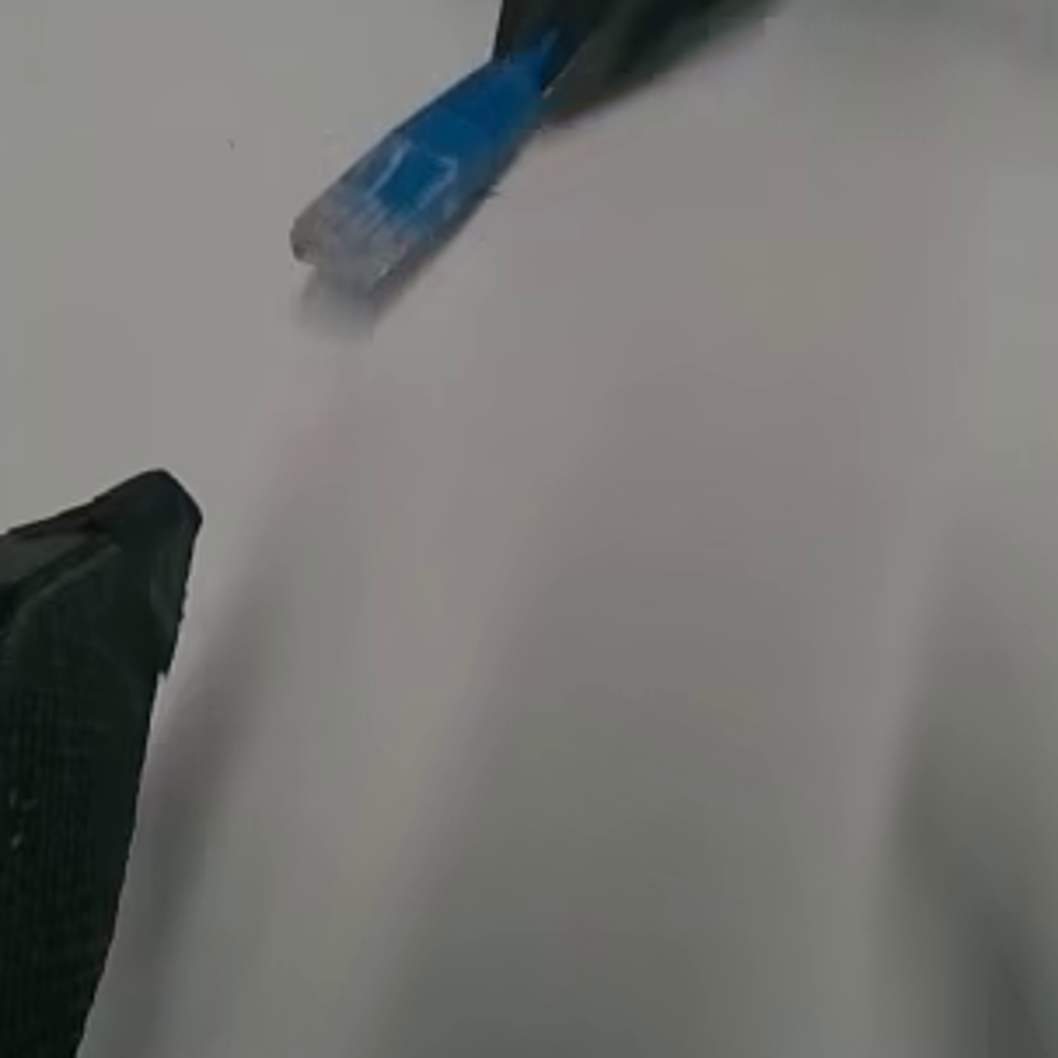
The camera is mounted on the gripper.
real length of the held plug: 4 centimeters.
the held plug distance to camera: 18 centimeters.
